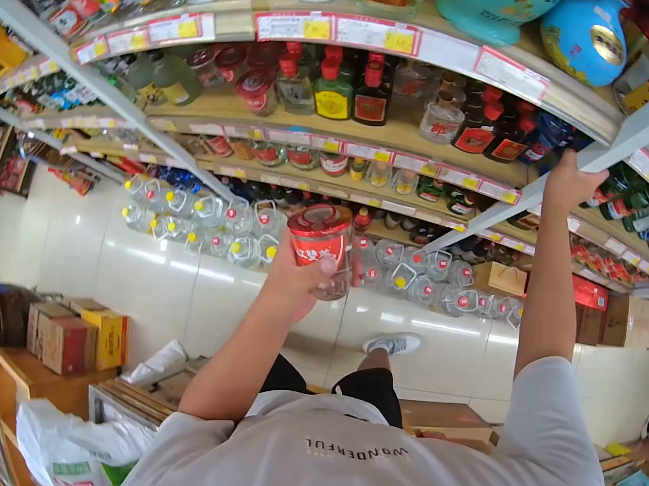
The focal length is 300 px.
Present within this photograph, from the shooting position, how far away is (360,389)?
0.806m

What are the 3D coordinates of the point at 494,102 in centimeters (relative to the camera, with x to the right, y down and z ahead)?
(27.9, -23.0, 39.0)

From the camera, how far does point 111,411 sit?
0.665m

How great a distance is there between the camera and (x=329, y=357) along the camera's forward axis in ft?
4.620

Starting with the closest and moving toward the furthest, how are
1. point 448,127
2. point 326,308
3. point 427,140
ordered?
point 448,127 < point 427,140 < point 326,308

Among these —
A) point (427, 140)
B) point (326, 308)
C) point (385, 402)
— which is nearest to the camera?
point (427, 140)

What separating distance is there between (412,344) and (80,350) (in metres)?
1.734

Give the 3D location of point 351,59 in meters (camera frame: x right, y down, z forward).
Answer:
(0.052, -0.320, 0.450)

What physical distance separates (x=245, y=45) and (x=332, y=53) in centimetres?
21.1

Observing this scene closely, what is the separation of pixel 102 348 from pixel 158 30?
1.684 m

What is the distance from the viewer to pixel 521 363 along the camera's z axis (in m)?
0.342

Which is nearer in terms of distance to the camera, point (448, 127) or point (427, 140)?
point (448, 127)

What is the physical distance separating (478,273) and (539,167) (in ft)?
2.708

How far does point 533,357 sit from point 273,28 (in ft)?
1.769

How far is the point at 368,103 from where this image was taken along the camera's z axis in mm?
477

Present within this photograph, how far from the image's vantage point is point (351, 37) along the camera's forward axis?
27.1 centimetres

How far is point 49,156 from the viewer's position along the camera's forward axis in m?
1.036

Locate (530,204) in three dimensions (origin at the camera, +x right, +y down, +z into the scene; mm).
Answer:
(438, -86, 522)

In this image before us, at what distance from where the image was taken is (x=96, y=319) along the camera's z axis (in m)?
1.262

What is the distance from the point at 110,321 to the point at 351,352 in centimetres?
139.6

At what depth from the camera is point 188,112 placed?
56.6 centimetres

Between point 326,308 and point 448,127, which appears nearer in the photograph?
point 448,127
